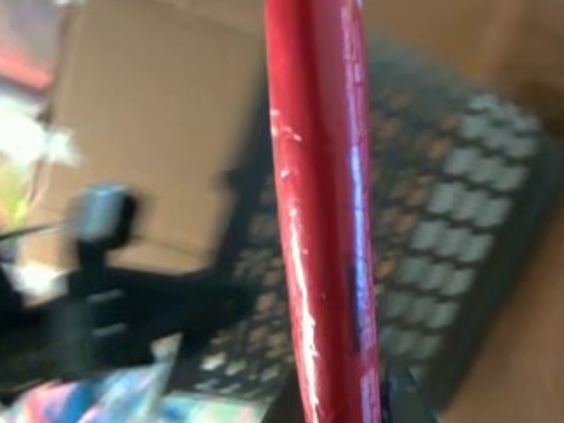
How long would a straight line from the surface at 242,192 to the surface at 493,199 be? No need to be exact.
approximately 213 mm
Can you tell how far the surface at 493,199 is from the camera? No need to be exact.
approximately 472 mm
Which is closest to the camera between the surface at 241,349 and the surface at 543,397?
the surface at 543,397
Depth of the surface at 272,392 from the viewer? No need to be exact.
approximately 534 mm
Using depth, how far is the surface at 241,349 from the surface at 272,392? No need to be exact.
approximately 57 mm
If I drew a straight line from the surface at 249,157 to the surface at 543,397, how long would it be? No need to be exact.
approximately 288 mm
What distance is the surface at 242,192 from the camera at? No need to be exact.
approximately 453 mm
